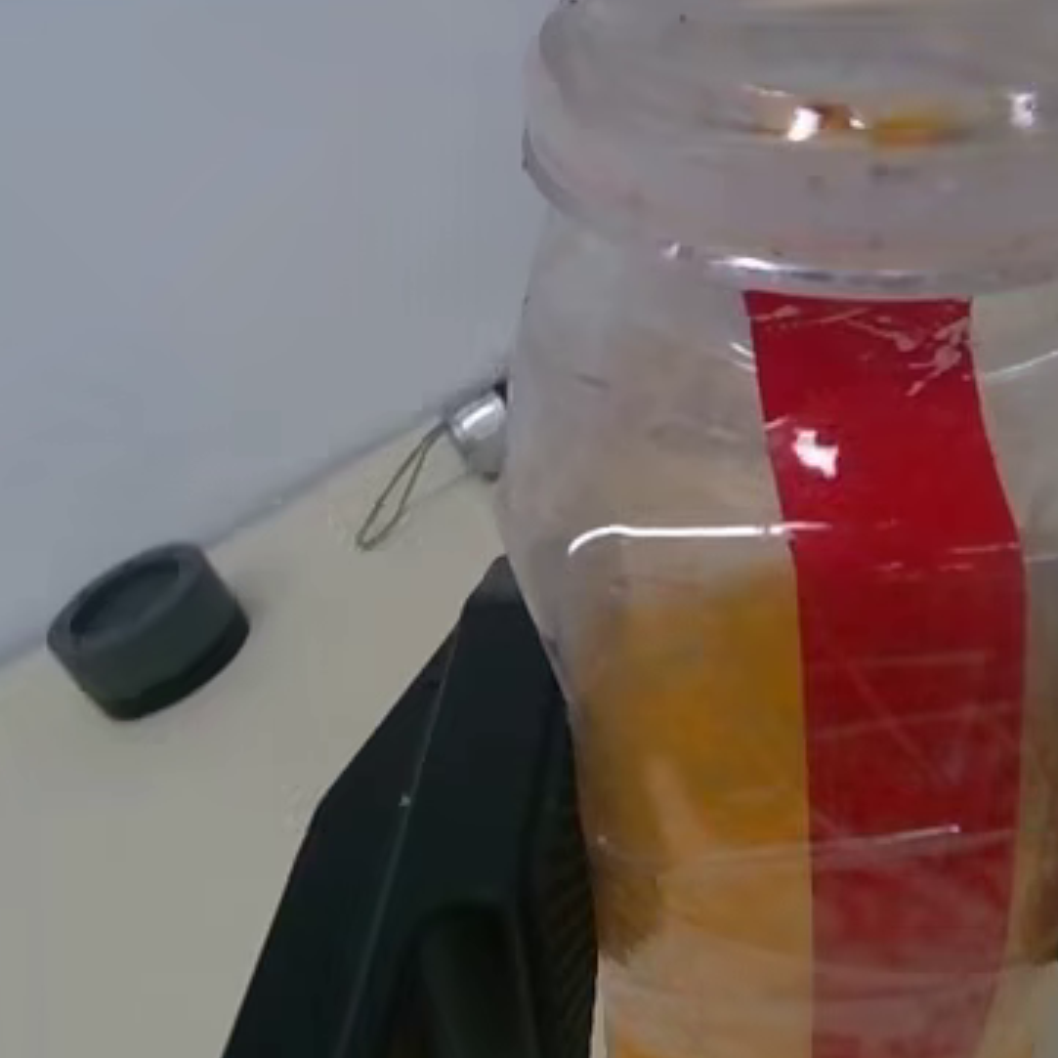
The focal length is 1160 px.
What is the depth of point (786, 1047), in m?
0.072
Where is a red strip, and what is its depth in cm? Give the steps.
Position in the image: (889, 854)
Edge pixels: (808, 729), (1022, 715)
Span in pixels = √((1022 − 808)² + (729 − 715)²) = 214 px
Actual span ≈ 1.1 cm
Depth = focal length × actual span ÷ span in pixels = 1160 × 1.1 ÷ 214 = 6.0 cm
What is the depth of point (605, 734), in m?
0.065
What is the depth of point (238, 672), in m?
0.402
